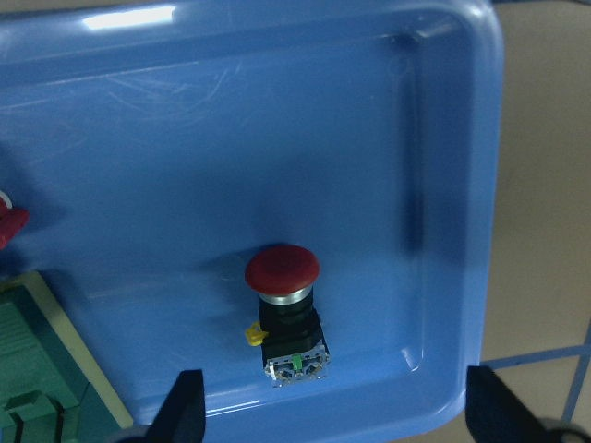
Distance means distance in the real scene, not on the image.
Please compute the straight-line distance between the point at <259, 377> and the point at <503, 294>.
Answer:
Around 168 mm.
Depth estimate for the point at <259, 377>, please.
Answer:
Roughly 275 mm.
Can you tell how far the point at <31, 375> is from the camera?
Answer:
Around 213 mm.
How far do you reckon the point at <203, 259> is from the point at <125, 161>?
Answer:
The distance is about 66 mm.
